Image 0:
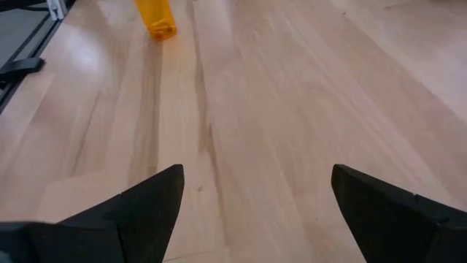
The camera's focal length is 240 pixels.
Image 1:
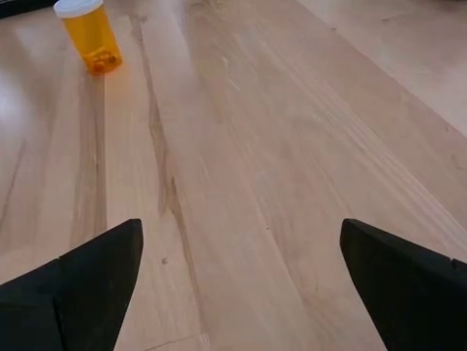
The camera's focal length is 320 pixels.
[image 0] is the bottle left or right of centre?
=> left
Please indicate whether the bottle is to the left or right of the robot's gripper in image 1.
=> left
